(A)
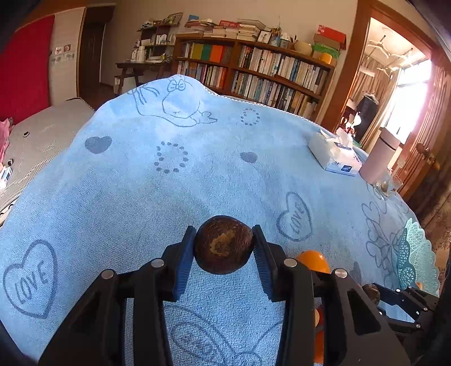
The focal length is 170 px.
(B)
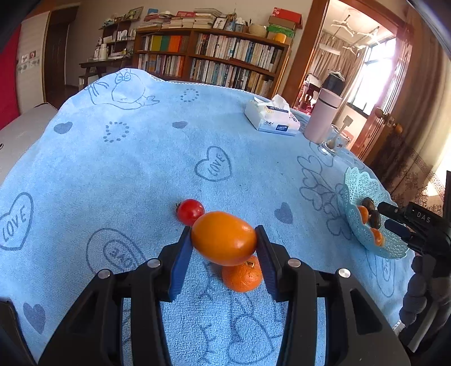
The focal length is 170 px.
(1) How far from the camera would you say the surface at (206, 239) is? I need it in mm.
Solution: 100 millimetres.
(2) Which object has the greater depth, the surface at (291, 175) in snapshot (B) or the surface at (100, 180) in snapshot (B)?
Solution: The surface at (291, 175) in snapshot (B).
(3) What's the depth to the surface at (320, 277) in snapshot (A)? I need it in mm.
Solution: 65 millimetres.
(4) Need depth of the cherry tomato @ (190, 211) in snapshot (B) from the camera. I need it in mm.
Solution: 175 millimetres.
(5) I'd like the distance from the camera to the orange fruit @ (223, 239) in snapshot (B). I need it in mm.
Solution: 98 millimetres.
